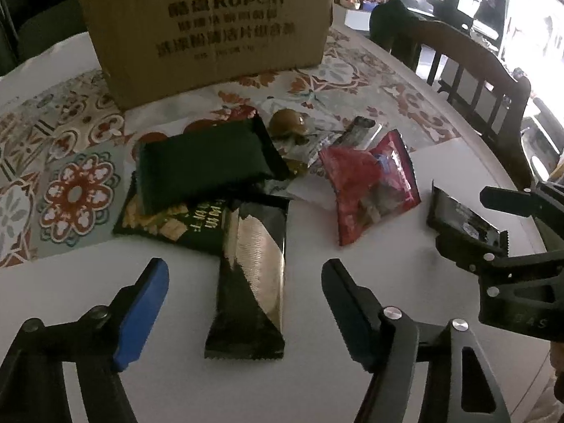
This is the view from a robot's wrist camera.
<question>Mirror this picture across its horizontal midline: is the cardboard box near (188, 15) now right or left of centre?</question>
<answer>Left.</answer>
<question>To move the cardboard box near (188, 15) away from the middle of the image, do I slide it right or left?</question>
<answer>Left.</answer>
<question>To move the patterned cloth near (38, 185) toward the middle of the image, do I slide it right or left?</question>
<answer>Right.</answer>
